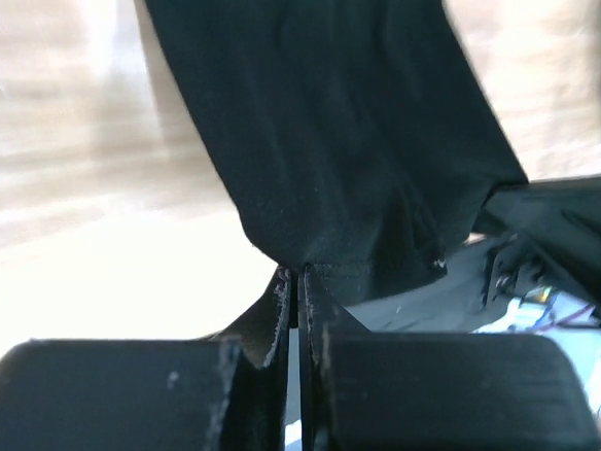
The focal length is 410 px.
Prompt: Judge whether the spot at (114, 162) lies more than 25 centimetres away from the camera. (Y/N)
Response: N

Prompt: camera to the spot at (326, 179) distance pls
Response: Maybe 21.5 centimetres.

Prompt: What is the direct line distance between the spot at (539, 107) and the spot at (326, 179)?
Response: Around 24.3 centimetres, point to point.

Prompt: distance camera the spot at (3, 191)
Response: About 17.7 centimetres.

